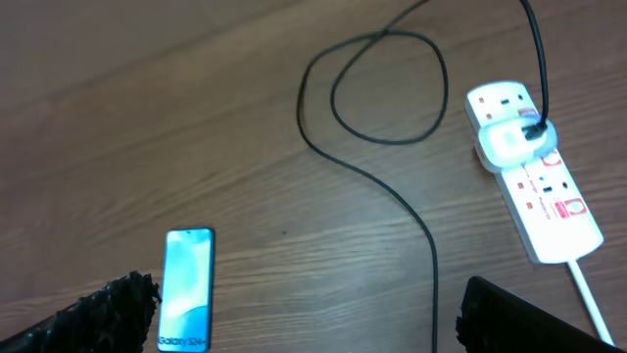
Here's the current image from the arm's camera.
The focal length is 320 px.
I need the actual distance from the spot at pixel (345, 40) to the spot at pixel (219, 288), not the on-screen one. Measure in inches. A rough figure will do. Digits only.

16

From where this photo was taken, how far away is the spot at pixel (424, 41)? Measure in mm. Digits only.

440

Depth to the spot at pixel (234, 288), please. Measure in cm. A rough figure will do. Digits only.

42

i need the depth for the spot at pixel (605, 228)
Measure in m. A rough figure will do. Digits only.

0.33

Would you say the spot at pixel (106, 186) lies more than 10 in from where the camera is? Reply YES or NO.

YES

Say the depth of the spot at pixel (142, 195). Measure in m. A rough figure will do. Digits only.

0.50

